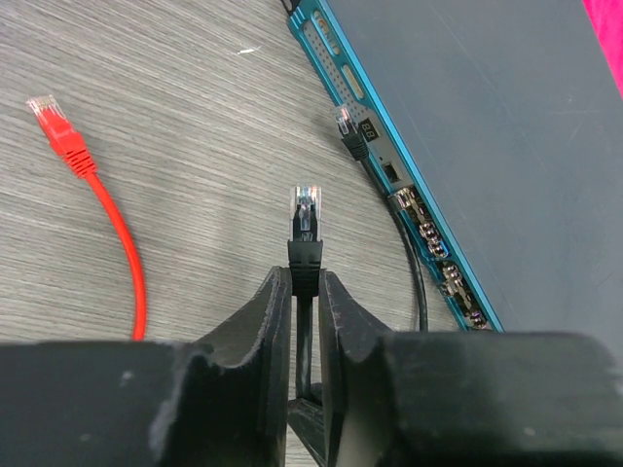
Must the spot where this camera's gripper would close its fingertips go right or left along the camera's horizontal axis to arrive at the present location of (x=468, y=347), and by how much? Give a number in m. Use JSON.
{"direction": "right", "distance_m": 0.017}

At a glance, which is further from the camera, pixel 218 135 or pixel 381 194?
pixel 381 194

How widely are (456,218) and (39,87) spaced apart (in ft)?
0.898

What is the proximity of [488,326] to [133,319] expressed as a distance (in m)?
0.252

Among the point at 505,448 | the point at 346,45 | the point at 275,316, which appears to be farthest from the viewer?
the point at 346,45

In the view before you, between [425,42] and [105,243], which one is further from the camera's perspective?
[425,42]

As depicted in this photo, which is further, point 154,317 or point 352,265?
point 352,265

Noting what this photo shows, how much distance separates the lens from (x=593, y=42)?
0.373 meters

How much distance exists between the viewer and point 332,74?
0.272 m

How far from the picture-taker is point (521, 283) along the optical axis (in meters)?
0.302

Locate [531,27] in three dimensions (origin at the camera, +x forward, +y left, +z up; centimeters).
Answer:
(33.3, -19.3, 18.3)

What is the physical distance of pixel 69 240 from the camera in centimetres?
20.9

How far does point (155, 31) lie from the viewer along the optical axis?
0.780 ft

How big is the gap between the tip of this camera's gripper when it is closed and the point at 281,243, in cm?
11.6

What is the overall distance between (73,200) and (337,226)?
0.168 m

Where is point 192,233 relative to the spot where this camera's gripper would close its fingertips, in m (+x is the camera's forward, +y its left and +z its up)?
(0.089, 0.072, 0.020)

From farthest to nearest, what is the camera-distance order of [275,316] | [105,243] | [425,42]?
[425,42]
[105,243]
[275,316]

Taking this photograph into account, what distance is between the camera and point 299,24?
0.883 ft

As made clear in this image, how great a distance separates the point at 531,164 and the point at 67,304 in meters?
0.352

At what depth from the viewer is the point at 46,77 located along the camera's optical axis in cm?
21.1

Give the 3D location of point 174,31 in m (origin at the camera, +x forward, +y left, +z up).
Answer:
(0.243, 0.088, 0.131)

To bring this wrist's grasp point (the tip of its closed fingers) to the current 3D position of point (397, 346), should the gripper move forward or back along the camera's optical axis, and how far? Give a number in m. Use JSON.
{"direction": "back", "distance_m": 0.114}

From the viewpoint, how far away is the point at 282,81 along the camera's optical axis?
273 mm

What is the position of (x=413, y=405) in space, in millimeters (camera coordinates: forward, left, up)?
(32, -8, -14)

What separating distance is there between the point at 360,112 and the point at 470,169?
9.5 cm

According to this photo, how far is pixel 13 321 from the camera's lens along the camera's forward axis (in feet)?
0.642

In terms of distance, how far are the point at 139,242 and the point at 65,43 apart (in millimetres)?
121
